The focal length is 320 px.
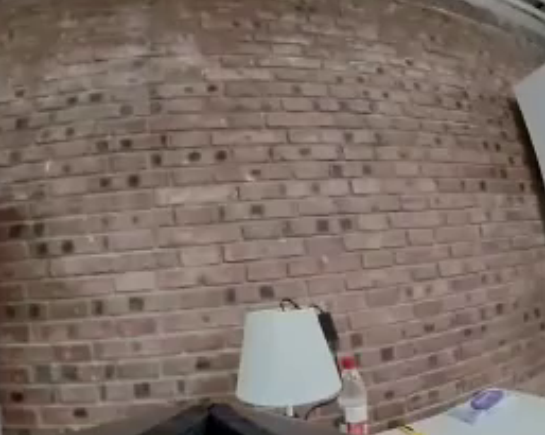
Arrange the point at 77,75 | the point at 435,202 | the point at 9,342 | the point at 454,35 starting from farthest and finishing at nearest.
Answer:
1. the point at 454,35
2. the point at 435,202
3. the point at 77,75
4. the point at 9,342

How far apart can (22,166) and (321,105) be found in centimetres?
96.9

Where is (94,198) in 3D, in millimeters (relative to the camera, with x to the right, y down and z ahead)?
(-493, -61, 808)

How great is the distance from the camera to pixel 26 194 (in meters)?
0.756

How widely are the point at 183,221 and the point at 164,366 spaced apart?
1.301 ft

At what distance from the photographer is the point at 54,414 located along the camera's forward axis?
2.084 feet

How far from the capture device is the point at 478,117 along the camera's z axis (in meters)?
1.290

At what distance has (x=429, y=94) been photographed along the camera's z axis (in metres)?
1.236

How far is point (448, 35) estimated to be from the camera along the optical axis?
4.586ft

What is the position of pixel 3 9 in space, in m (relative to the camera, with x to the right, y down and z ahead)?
(-0.997, -0.853, 0.875)

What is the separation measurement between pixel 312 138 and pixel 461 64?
0.928 m

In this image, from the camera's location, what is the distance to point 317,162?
39.95 inches

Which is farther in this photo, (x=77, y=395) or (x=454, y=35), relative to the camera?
(x=454, y=35)

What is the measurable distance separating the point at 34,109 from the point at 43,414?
919 millimetres

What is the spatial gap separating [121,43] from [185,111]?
35.7 centimetres

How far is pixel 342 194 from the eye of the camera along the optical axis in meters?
1.011

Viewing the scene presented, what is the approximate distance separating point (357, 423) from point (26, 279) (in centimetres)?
91.5

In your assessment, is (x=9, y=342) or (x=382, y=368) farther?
(x=382, y=368)

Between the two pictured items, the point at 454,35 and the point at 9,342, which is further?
the point at 454,35

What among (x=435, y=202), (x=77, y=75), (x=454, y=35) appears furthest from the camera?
(x=454, y=35)

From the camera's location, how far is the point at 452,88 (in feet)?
4.235

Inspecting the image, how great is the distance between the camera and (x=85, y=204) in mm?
797

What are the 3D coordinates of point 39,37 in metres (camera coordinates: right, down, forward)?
(-0.790, -0.667, 0.882)
